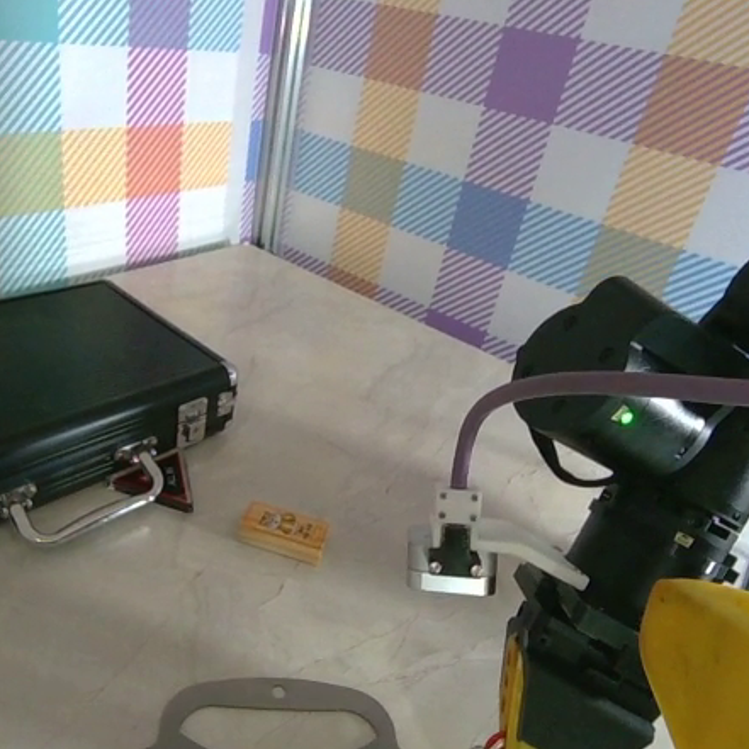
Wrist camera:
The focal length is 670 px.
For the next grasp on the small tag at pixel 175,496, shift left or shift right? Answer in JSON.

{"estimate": "left"}

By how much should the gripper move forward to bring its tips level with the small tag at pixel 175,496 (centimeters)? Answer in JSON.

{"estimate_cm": 32.4}

